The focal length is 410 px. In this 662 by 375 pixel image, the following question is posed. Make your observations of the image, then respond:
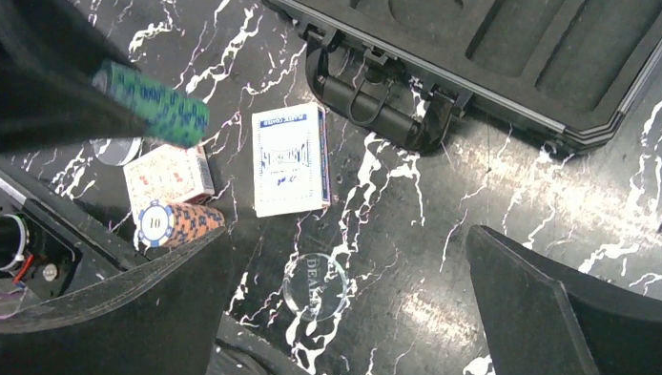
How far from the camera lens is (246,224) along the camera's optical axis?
0.40 m

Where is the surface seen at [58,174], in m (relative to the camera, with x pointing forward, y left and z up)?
(0.514, 0.328, 0.016)

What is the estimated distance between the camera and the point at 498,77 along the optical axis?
26.9 centimetres

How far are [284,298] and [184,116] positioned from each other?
179 millimetres

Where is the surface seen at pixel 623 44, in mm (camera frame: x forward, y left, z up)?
(261, -195, 96)

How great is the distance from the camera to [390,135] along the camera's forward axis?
33.4 cm

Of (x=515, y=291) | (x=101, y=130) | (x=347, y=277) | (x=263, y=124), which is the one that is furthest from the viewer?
(x=263, y=124)

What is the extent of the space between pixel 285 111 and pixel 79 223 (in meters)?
0.30

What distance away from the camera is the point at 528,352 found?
96 mm

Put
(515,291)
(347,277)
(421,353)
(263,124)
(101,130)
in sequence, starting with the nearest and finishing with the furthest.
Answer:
(515,291), (101,130), (421,353), (347,277), (263,124)

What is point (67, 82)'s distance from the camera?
20.8cm

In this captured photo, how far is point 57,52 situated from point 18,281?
1.264 ft

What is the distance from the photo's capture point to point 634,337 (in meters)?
0.06

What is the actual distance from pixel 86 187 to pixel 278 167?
10.47 inches

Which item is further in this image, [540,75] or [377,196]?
[377,196]

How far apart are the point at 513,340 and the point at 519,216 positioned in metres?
0.22

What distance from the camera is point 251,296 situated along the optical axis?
1.277ft

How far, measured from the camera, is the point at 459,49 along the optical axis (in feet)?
0.92

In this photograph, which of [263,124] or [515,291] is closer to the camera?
[515,291]

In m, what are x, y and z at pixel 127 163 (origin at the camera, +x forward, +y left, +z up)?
(0.472, 0.226, 0.027)

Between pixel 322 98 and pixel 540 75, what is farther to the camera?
pixel 322 98

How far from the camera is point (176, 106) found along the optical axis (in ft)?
0.91

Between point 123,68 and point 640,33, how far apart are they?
330 mm
